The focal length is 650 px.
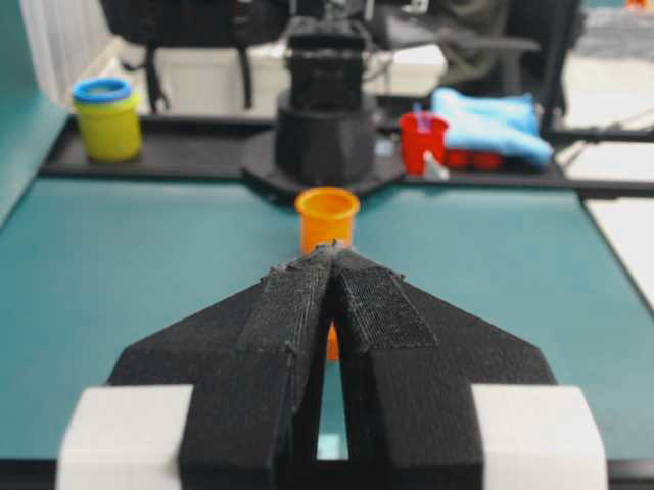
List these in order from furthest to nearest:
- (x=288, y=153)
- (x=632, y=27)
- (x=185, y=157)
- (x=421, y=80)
(x=632, y=27), (x=421, y=80), (x=185, y=157), (x=288, y=153)

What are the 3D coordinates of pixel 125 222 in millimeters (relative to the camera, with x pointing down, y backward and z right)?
(-22, -748, -219)

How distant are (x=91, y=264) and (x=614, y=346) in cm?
51.0

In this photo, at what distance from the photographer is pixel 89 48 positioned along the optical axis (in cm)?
289.6

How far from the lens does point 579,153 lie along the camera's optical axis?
99.7 cm

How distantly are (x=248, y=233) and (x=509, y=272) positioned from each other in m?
0.287

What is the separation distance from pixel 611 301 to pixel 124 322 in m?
0.464

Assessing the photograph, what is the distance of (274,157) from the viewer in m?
0.809

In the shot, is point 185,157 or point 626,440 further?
point 185,157

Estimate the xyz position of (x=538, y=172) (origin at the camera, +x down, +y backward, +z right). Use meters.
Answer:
(-0.094, -0.881, 0.302)

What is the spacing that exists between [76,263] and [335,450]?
1.156 feet

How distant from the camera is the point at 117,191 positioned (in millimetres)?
809

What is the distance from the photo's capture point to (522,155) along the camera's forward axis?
0.858 meters

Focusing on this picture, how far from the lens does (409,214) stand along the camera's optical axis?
2.544 ft

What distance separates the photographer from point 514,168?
0.888m

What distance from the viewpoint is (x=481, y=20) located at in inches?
73.50

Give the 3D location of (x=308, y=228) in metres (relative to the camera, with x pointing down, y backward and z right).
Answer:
(-0.012, -0.638, -0.007)

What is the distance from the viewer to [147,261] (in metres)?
0.678

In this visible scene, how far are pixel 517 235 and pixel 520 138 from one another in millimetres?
176

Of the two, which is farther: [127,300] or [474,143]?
[474,143]

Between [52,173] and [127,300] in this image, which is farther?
[52,173]

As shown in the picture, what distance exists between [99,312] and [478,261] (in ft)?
1.263

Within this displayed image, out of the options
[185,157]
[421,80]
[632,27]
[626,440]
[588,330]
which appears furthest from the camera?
[632,27]
